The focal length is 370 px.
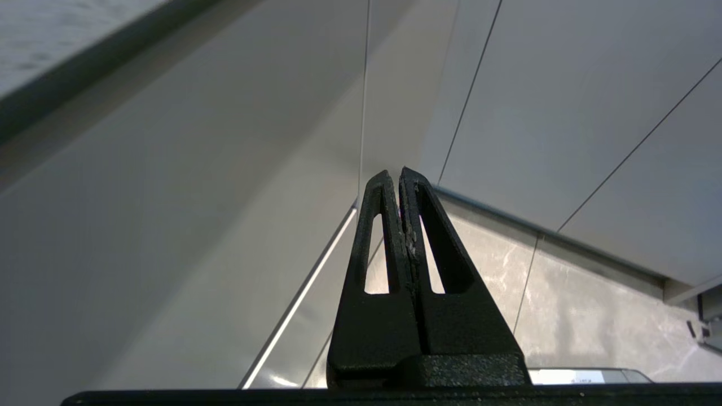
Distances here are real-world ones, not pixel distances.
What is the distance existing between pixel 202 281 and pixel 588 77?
0.664 metres

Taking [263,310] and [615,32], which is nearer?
[263,310]

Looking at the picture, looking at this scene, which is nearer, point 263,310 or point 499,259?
point 263,310

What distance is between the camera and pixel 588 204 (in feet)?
2.667

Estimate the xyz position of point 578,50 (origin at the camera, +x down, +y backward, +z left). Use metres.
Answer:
(-0.252, -0.581, -0.350)

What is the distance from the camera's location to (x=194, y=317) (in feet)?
0.779

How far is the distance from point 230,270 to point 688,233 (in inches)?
35.80

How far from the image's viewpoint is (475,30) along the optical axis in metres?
0.629

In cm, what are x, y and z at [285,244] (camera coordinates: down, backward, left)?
(3.3, -32.6, 6.7)

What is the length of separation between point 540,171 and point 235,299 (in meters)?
0.731

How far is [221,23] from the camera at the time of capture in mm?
159

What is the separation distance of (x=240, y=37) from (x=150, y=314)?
5.94 inches

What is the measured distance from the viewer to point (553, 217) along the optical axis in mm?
889

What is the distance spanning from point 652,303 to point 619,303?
0.089 metres

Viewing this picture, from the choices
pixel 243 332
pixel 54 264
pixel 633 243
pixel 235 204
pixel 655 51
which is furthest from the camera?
pixel 633 243

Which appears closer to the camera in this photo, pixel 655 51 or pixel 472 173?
pixel 655 51

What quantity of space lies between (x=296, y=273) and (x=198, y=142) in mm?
231

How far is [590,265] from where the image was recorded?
969mm

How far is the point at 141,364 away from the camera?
20.8cm

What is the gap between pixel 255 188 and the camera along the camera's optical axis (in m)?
0.242

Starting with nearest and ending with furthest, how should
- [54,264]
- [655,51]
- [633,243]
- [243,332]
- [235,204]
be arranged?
1. [54,264]
2. [235,204]
3. [243,332]
4. [655,51]
5. [633,243]

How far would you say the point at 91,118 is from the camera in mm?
124

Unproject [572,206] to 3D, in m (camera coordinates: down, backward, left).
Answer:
(-0.002, -0.836, -0.488)
